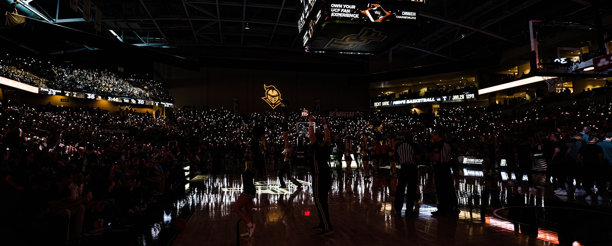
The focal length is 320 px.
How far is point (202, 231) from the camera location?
498 cm

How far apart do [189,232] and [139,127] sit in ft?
63.8

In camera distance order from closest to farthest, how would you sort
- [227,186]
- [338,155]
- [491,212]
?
1. [491,212]
2. [227,186]
3. [338,155]

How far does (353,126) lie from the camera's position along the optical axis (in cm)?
3052

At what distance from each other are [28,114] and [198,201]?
1510 centimetres

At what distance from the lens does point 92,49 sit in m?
30.0

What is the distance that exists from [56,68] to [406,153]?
29077 millimetres

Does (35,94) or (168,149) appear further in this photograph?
(35,94)

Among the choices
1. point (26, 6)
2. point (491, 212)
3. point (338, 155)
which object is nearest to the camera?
point (491, 212)

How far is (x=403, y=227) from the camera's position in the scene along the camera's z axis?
4.93 metres

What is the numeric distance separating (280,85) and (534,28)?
2642cm

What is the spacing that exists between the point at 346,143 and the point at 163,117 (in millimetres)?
20547

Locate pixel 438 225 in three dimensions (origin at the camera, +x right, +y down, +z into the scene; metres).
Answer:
(2.08, 1.60, 5.07)

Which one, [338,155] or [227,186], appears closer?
[227,186]

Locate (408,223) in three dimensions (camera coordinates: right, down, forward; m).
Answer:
(1.66, 1.61, 5.21)

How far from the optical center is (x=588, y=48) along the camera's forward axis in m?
19.8

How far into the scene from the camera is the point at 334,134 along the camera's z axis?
27.5m

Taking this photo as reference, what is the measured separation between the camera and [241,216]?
4676 mm

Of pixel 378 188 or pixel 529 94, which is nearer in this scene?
pixel 378 188

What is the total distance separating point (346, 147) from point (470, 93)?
20.3 metres

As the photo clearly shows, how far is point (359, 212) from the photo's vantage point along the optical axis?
6.14 metres

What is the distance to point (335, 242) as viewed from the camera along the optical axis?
4270mm

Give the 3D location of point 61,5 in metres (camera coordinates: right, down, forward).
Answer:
(-17.26, -8.29, 22.89)
